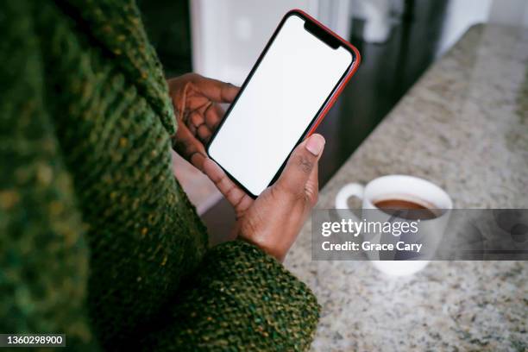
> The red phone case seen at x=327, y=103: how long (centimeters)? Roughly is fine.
14 centimeters
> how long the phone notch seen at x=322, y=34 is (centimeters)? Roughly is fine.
3 centimeters
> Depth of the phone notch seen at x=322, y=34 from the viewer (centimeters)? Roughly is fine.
58 centimeters
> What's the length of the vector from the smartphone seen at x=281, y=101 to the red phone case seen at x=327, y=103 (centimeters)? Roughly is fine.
5 centimeters
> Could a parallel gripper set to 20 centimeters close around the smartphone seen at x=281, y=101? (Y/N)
Y
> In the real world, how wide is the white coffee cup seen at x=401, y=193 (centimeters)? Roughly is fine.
9 centimeters
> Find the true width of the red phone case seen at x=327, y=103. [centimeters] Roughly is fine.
7 centimeters
